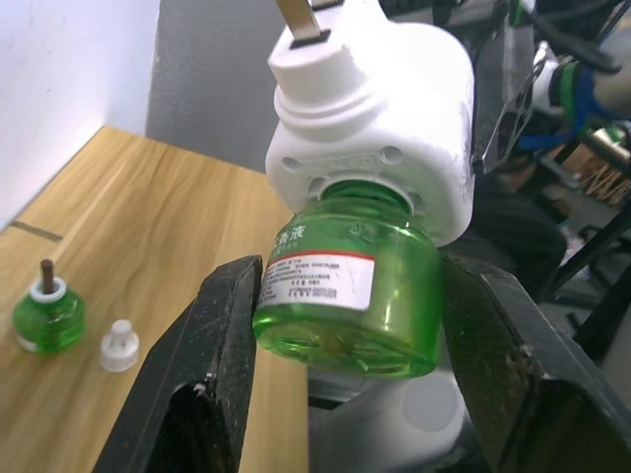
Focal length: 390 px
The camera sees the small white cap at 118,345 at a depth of 11.1 in.
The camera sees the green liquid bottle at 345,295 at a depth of 2.9 in.
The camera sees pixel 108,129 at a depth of 20.7 in.
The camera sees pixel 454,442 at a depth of 11.9 in.
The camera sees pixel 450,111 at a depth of 3.6 in.
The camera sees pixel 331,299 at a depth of 2.9 in.
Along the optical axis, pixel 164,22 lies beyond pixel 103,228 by 9.6 in.
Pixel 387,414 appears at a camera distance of 13.7 in.
